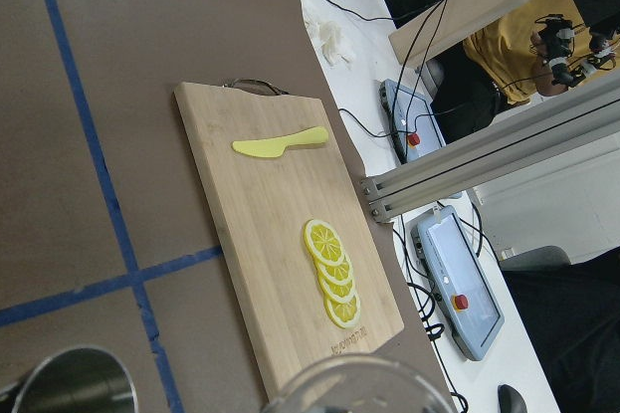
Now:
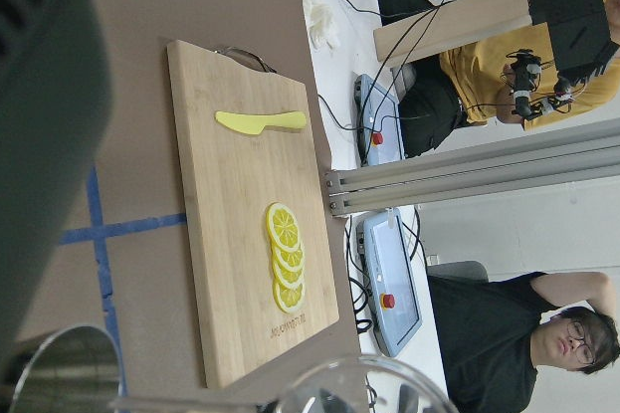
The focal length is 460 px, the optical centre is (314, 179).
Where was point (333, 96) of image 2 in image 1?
[359, 107]
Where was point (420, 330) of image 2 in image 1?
[504, 328]
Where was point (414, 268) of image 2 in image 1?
[483, 263]
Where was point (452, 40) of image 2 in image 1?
[469, 25]
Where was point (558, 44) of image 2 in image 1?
[582, 0]
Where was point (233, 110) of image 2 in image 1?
[250, 138]
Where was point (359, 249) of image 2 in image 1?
[418, 254]
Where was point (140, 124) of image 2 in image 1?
[160, 168]
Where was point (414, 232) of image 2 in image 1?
[476, 227]
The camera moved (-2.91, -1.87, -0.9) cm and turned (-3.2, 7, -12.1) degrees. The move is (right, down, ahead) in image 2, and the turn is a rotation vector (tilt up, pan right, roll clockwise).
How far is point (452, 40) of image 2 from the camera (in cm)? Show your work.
In image 1: (469, 25)
Lens distortion: small
With the camera's turn undone = (469, 25) rotated by (3.2, -7, 12.1) degrees = (442, 32)
Disparity in x = 442 - 452 = -10 px
Pixels from centre = 442 - 314 = 128 px
Depth = (focal length * move right - pixels from centre * move ahead) / disparity = (460 * (-2.91) - 128 * (-0.9)) / (-10) = (-1338.6 - (-115.2)) / (-10) = -1223.4 / (-10) = 122.3 cm
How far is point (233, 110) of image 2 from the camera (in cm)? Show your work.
In image 1: (250, 138)
Lens distortion: small
With the camera's turn undone = (250, 138) rotated by (3.2, -7, 12.1) degrees = (204, 92)
Disparity in x = 204 - 233 = -29 px
Pixels from centre = 204 - 314 = -110 px
Depth = (focal length * move right - pixels from centre * move ahead) / disparity = (460 * (-2.91) - (-110) * (-0.9)) / (-29) = (-1338.6 - 99) / (-29) = -1437.6 / (-29) = 49.6 cm
